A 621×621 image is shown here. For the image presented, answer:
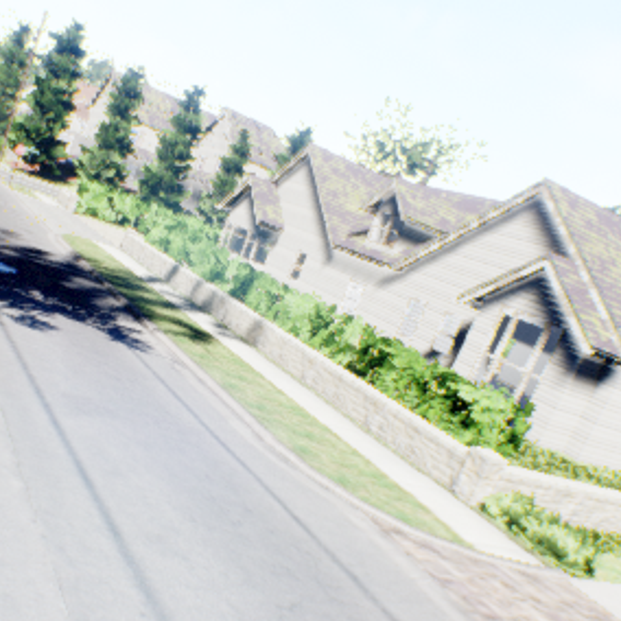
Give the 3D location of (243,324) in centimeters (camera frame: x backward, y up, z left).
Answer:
(-1924, -42, 194)

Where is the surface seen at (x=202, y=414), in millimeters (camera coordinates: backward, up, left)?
(-11141, -1699, 1797)

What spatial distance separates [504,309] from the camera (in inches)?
957

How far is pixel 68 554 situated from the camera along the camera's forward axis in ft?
18.4

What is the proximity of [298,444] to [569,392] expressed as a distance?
42.7ft

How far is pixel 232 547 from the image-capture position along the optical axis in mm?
7044

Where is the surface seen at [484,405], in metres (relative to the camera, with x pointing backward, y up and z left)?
(-13.13, -1.73, -2.96)

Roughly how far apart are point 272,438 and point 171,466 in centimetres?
286

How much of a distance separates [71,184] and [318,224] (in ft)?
96.6

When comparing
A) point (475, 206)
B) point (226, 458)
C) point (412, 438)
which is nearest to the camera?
point (226, 458)

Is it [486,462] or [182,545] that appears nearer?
[182,545]

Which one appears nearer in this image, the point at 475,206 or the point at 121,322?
the point at 121,322

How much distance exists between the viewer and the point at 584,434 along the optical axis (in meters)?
22.2

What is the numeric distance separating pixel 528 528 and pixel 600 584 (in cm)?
122

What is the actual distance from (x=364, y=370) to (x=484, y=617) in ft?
27.9

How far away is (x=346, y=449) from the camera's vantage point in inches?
483

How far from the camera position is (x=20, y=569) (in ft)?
16.8

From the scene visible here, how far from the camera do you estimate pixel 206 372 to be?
13488 millimetres

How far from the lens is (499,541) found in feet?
35.7

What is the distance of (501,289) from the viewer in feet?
80.3

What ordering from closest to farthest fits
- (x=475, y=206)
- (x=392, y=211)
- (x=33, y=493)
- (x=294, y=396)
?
1. (x=33, y=493)
2. (x=294, y=396)
3. (x=392, y=211)
4. (x=475, y=206)

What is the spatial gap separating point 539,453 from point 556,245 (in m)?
7.91

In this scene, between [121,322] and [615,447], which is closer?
[121,322]
